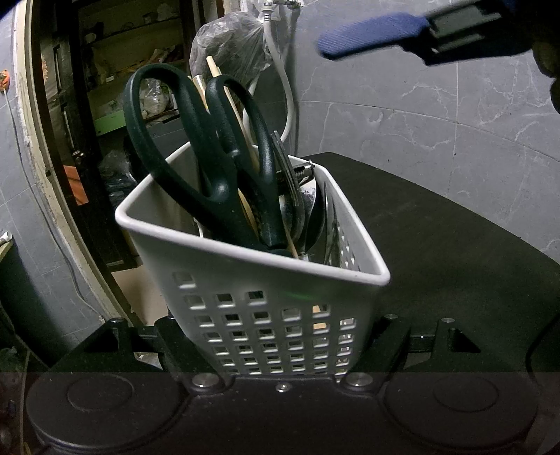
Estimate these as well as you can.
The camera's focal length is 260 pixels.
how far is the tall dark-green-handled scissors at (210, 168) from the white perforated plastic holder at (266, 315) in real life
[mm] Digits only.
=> 62
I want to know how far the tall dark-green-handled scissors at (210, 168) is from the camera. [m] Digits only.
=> 0.102
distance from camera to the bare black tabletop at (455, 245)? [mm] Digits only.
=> 307
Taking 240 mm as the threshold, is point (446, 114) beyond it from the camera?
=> yep
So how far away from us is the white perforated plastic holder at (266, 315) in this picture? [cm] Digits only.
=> 8.5
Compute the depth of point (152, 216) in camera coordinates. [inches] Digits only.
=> 3.2
